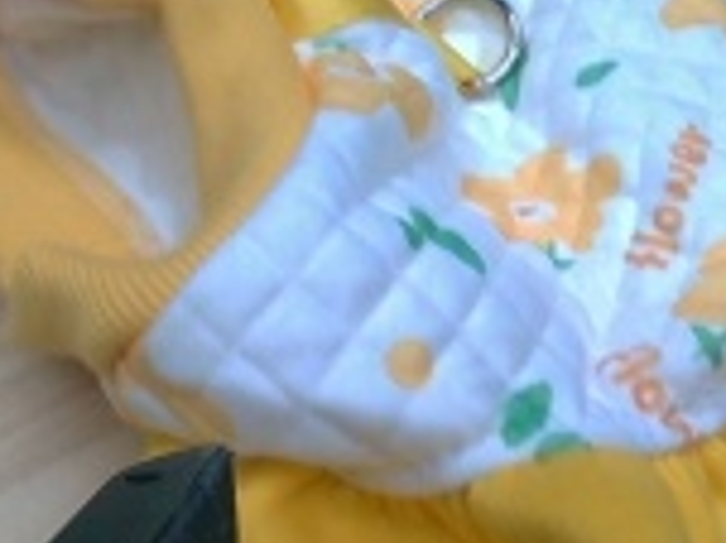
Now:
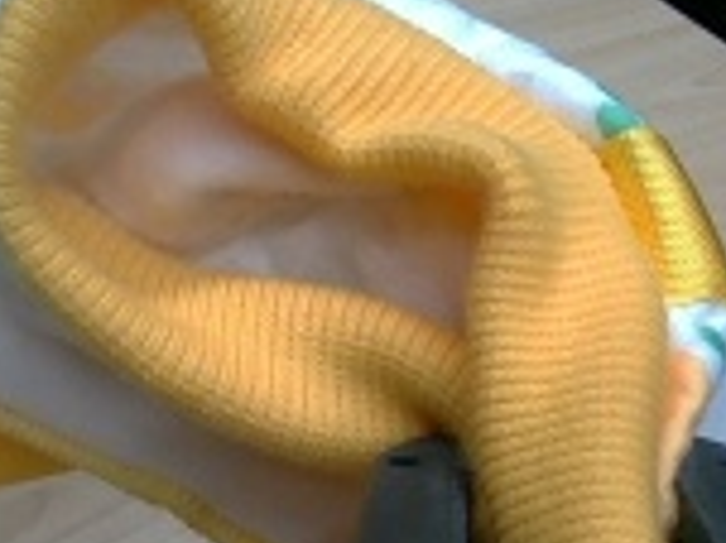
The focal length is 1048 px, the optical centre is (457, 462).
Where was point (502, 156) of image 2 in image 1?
moved
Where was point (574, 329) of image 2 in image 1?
moved
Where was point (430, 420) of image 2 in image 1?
moved
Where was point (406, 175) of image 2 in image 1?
moved
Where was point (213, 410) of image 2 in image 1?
moved
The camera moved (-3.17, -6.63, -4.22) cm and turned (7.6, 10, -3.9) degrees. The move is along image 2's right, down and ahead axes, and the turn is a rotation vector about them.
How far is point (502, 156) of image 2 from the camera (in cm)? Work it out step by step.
Same point in image 1: it moved, so can't triangulate
Depth by eye: about 9.5 cm
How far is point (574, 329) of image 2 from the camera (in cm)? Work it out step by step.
Same point in image 1: it moved, so can't triangulate
Depth by eye: about 9.3 cm
